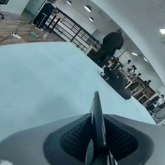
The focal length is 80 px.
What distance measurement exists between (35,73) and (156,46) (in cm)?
517.5

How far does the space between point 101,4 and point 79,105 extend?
168.35 inches

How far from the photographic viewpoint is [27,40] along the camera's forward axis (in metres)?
1.627

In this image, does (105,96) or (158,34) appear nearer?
(105,96)

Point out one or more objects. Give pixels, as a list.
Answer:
- calculator [97,118]

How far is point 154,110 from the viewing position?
188.6 centimetres

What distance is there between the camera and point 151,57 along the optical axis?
11.039 feet

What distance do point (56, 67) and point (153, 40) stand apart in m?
4.944

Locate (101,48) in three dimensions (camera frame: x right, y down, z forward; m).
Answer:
(0.580, -1.040, 2.364)

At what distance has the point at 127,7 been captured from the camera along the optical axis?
2468 mm

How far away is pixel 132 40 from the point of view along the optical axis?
317.6cm

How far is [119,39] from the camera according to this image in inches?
82.86

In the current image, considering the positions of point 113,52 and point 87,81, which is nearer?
point 87,81

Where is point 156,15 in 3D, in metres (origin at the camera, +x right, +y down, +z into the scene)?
(2.978, -2.784, 1.924)

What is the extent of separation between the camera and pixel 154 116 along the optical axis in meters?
1.809

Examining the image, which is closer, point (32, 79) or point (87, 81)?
point (32, 79)

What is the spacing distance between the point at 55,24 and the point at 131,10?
11.235ft

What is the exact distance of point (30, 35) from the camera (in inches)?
72.41
